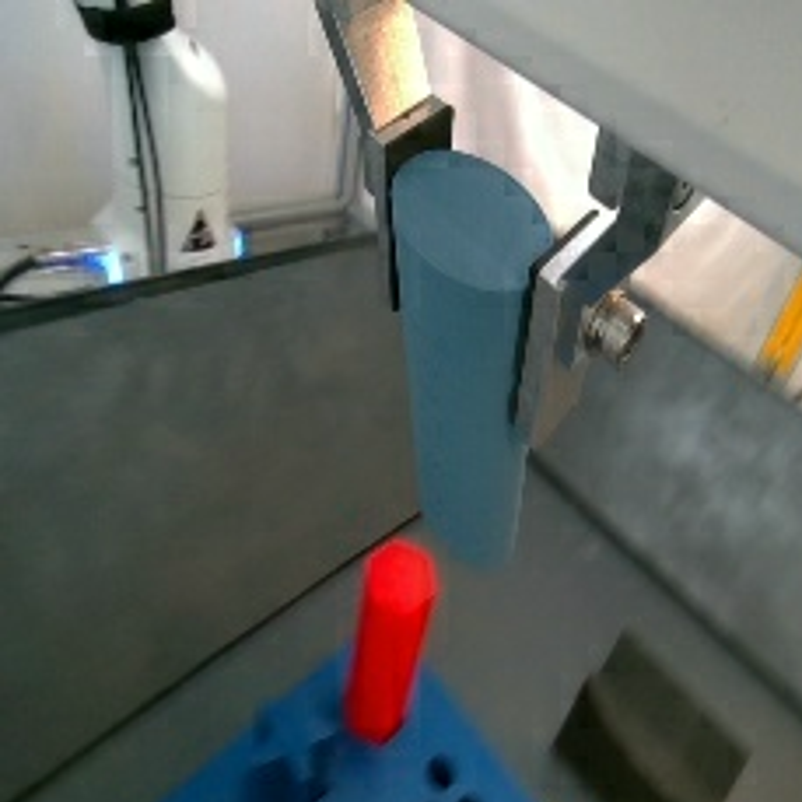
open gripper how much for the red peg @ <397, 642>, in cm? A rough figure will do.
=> Maybe 4 cm.
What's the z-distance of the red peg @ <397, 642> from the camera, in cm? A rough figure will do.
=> Around 31 cm.
